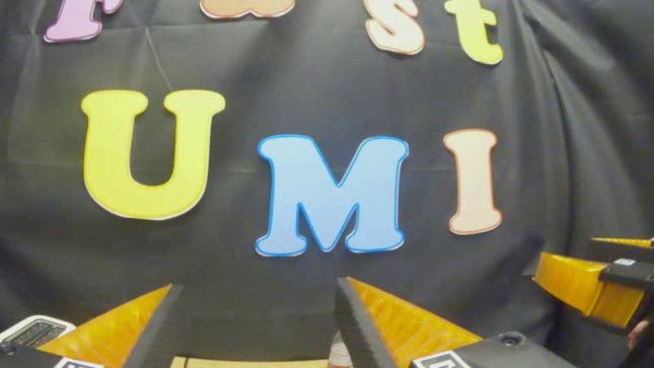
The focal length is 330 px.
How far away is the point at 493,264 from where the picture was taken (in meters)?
0.869

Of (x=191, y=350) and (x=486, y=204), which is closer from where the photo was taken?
(x=191, y=350)

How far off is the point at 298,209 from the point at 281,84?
0.343 meters

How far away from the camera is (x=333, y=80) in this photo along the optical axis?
0.779 meters

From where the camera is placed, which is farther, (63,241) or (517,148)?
(517,148)

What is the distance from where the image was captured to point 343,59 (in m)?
0.790

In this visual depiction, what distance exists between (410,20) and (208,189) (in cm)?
80.1

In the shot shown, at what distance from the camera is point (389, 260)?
2.645 feet

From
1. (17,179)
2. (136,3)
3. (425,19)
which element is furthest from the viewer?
(425,19)

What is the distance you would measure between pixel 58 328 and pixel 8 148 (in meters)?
0.535

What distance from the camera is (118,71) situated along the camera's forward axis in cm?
63.5

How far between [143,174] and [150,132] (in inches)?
4.57

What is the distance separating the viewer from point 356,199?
2.555ft

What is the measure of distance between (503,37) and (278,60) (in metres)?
0.853

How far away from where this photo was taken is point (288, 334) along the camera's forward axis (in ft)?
2.479

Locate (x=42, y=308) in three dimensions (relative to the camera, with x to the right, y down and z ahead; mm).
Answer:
(-724, 433, 561)

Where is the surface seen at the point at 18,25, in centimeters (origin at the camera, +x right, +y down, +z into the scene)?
(-90.3, -52.8, 51.8)

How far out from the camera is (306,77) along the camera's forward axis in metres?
0.762

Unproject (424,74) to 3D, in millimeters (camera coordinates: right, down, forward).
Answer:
(291, -337, 847)

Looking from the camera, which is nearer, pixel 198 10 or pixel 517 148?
pixel 198 10

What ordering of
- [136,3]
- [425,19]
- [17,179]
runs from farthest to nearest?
[425,19], [136,3], [17,179]

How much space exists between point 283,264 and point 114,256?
0.410 meters

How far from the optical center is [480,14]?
931mm
